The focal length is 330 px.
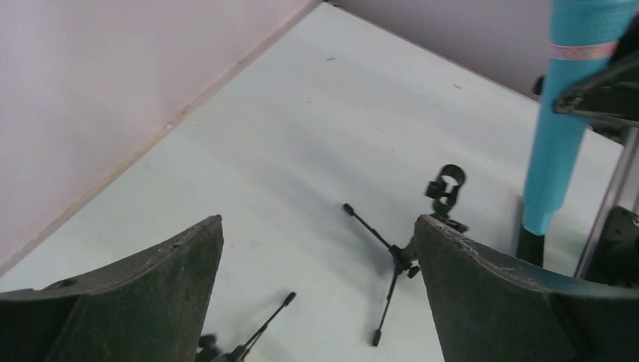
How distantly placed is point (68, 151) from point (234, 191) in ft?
0.847

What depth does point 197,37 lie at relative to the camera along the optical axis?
1.923ft

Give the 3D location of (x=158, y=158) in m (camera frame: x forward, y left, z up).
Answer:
(0.587, 0.297, 0.041)

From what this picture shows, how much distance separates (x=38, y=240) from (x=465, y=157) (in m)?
0.740

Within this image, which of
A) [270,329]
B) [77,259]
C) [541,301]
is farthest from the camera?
[77,259]

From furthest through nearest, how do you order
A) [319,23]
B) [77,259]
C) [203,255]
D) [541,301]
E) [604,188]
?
[319,23]
[604,188]
[77,259]
[203,255]
[541,301]

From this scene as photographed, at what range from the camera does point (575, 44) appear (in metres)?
0.215

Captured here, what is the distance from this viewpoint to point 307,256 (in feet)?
1.671

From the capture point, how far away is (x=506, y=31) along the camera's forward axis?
2.120ft

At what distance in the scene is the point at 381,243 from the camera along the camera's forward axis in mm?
519

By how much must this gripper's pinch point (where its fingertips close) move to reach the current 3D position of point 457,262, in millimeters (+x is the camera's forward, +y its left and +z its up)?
(-48, -44, -6)

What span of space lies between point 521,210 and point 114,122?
701 mm

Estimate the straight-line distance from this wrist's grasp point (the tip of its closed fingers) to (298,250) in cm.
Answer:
37.6

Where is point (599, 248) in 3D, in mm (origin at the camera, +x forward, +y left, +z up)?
(506, -438, -106)

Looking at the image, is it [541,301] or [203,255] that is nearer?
[541,301]

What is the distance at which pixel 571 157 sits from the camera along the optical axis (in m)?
0.257

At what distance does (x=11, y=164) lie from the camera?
0.441 metres

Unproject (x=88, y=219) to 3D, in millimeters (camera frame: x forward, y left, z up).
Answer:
(534, 388, -64)

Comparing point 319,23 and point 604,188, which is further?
point 319,23

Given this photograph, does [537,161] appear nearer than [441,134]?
Yes

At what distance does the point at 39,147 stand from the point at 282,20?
0.541 m

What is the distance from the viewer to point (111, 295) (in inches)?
2.76

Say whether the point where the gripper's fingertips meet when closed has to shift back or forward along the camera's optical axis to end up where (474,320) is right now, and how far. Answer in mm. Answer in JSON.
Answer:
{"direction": "back", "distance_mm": 58}

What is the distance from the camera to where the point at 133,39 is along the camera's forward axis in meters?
0.490

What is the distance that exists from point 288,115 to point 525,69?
50.9 centimetres

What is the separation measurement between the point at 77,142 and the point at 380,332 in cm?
54.3

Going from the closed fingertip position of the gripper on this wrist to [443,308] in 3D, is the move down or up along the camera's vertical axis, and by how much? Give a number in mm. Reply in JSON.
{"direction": "down", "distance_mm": 26}
